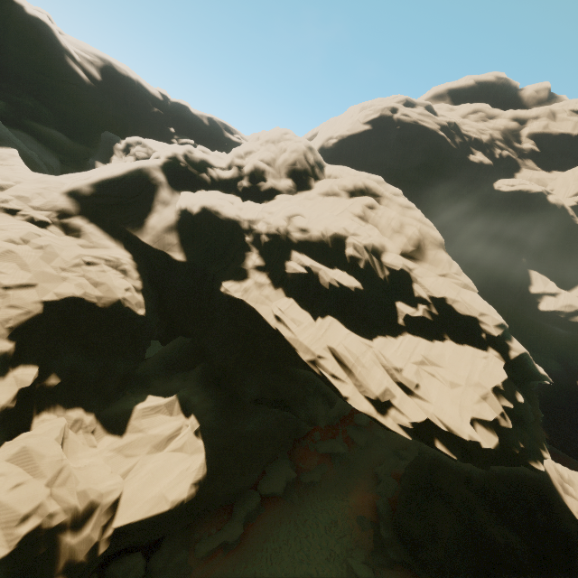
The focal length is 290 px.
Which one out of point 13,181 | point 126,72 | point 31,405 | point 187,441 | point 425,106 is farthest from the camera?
point 425,106

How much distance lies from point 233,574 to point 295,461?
34.5 feet

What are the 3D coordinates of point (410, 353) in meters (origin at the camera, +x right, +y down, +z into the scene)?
(7.17, 3.81, 17.06)

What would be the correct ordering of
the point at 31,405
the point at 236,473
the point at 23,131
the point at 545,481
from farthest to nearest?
the point at 23,131, the point at 545,481, the point at 236,473, the point at 31,405

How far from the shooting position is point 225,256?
2398cm

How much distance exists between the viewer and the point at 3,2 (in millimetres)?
28188

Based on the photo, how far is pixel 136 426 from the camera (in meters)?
16.8

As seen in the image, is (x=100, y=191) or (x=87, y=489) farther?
(x=100, y=191)

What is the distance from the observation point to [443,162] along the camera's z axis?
59.9 metres

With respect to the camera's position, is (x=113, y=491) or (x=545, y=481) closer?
(x=113, y=491)

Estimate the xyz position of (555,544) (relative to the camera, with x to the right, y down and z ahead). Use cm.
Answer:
(1804, 1724, 1953)

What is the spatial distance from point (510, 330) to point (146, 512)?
5689 cm

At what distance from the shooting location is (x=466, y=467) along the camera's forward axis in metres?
23.5

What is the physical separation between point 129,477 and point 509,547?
987 inches

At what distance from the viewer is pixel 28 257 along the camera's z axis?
16.8 m

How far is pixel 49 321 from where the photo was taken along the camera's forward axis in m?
15.9

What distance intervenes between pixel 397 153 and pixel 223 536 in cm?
6932

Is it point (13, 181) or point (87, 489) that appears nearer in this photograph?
point (87, 489)

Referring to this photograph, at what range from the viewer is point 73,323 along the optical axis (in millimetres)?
17281

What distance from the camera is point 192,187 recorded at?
91.7 feet

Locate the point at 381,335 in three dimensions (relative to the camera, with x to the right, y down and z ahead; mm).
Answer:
(5751, 2889, 17953)

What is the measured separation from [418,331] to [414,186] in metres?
53.0

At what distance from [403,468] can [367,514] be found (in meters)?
8.00
